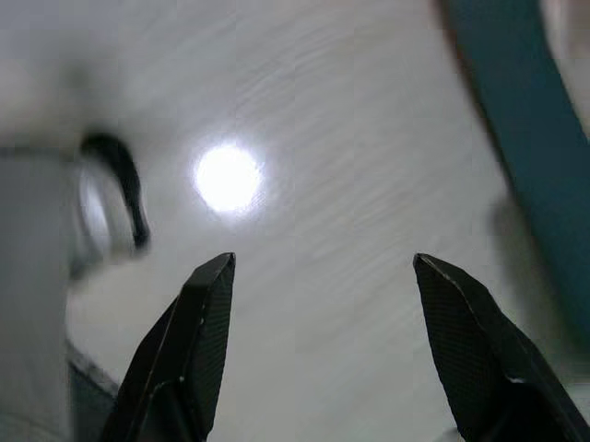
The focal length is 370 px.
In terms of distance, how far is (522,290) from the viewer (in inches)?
36.14

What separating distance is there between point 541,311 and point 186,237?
35.55 inches

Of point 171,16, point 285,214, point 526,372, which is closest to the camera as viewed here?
point 526,372

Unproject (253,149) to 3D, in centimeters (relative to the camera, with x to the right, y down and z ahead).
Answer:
(-6.8, -10.6, 60.7)

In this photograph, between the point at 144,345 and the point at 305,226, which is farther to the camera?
the point at 305,226

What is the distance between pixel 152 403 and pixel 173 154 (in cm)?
54.6

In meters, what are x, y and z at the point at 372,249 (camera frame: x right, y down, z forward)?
(0.152, 0.066, 0.727)

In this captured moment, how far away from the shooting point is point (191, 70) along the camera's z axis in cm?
55.5

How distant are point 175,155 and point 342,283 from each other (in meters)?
0.384

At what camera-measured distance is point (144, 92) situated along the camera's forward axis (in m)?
0.541

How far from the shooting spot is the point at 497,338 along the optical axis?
7.3 cm

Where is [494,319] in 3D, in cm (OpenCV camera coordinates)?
(4.1, 2.2, 7.7)

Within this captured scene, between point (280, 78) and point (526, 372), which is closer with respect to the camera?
point (526, 372)

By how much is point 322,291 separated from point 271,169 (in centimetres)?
25.3

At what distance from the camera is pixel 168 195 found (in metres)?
0.580

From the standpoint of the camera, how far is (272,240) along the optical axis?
25.53 inches

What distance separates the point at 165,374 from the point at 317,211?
0.605 meters

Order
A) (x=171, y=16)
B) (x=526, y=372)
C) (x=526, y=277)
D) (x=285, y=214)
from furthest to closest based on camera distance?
(x=526, y=277)
(x=285, y=214)
(x=171, y=16)
(x=526, y=372)

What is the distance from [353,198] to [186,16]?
0.398 m

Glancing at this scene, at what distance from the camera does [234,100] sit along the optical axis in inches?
22.88

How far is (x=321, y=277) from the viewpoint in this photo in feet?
2.300

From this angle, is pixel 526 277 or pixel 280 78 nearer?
pixel 280 78

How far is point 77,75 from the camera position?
51.7 centimetres
